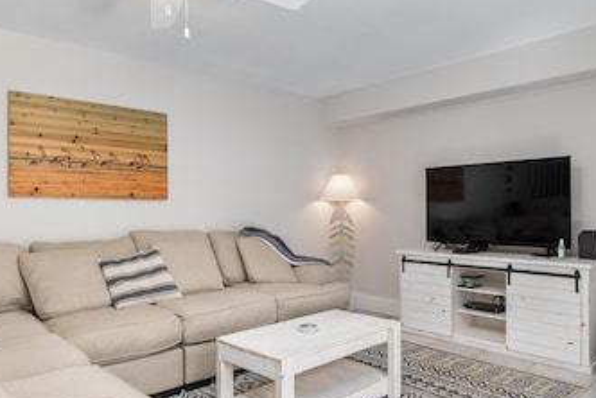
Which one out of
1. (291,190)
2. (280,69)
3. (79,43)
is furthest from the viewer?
(291,190)

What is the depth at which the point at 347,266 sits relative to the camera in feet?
16.5

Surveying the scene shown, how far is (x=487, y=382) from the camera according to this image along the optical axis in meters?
2.75

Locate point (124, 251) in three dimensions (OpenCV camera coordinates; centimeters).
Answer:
(-124, 39, 317)

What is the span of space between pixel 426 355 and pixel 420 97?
7.16 ft

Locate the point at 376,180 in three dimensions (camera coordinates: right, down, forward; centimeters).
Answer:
(82, -18, 477)

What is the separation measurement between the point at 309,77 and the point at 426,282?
210 cm

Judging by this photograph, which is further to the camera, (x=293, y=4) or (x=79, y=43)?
(x=79, y=43)

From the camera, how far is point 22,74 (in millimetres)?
3064

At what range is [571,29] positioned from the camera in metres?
3.16

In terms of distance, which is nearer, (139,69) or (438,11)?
(438,11)

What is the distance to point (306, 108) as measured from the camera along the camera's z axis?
487cm

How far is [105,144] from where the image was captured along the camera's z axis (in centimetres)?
339

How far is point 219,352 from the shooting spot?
7.33 ft

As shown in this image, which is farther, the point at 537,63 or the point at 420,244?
the point at 420,244

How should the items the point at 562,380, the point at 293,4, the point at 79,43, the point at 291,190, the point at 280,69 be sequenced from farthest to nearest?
the point at 291,190, the point at 280,69, the point at 79,43, the point at 562,380, the point at 293,4

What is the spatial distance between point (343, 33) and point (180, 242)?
6.39ft

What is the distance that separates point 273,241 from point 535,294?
2.09 meters

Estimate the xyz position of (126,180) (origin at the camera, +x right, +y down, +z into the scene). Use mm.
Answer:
(-1344, -138, 3500)

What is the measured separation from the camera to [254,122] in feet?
14.4

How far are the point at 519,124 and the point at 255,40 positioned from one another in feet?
7.28

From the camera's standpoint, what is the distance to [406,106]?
4.15 meters

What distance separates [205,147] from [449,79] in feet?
7.11
